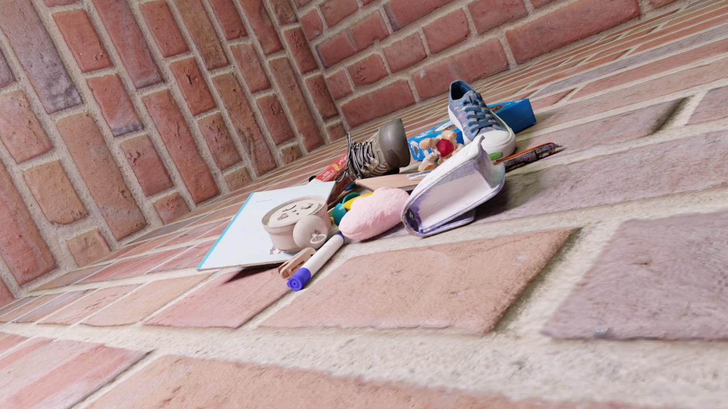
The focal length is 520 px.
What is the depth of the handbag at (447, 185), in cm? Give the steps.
Edges: (408, 232), (502, 163)
Physical size: about 15.1 cm
Apparent size = sqrt((502 - 408)^2 + (232 - 163)^2) = 117 px
Distance from the camera = focal length * physical size / apparent size = 520 * 15.1 / 117 = 67.1 cm
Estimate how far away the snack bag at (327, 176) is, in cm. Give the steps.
Edges: (309, 180), (346, 154)
Physical size: about 9.9 cm
Apparent size = sqrt((346 - 309)^2 + (180 - 154)^2) = 45 px
Distance from the camera = focal length * physical size / apparent size = 520 * 9.9 / 45 = 114.4 cm
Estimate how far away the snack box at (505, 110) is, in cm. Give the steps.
Edges: (409, 145), (532, 109)
Physical size: about 27.6 cm
Apparent size = sqrt((532 - 409)^2 + (145 - 109)^2) = 128 px
Distance from the camera = focal length * physical size / apparent size = 520 * 27.6 / 128 = 112.1 cm
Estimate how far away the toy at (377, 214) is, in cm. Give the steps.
Edges: (338, 226), (408, 198)
Physical size: about 10.8 cm
Apparent size = sqrt((408 - 338)^2 + (226 - 198)^2) = 75 px
Distance from the camera = focal length * physical size / apparent size = 520 * 10.8 / 75 = 74.9 cm
